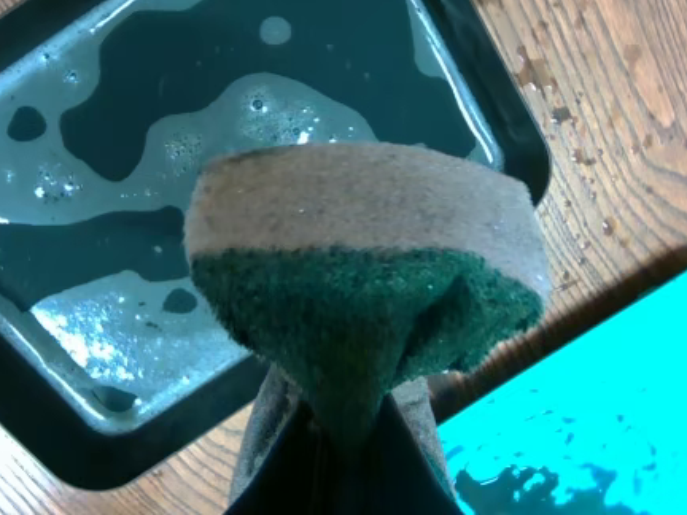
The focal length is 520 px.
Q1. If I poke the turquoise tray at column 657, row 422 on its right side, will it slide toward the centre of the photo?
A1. Yes

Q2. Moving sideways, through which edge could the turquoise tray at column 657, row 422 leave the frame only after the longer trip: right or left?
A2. Left

